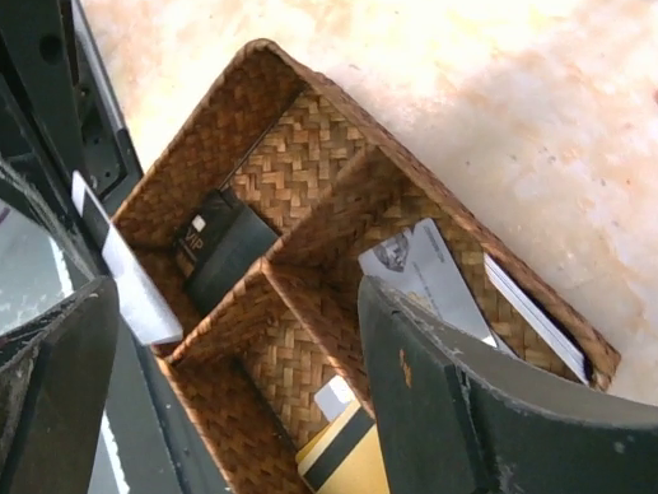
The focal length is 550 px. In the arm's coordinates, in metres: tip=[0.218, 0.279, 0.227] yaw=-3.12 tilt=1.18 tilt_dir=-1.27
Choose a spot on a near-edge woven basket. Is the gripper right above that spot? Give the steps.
Near-edge woven basket: at (278, 138)
Going straight down, the gripper lands at: (445, 316)
Offset right in the image ≈ -0.111 m
Offset up in the image ≈ 0.131 m
Image right, in the arm's axes = (cos(yaw), sin(yaw)) = (cos(-3.12), sin(-3.12)) = (-1.000, -0.022)
Image up, in the arm's axes = (-sin(yaw), cos(yaw)) = (0.022, -1.000)
Move = offset right · image right + offset up · image up = -0.111 · (-1.000, -0.022) + 0.131 · (0.022, -1.000) = (0.114, -0.129) m
New position = tip + move = (0.218, 0.279) + (0.114, -0.129) = (0.332, 0.150) m
Length of the move = √(0.114² + (-0.129)²) = 0.172 m
Lined up (within 0.02 m)? 0.172 ≥ 0.02, so no
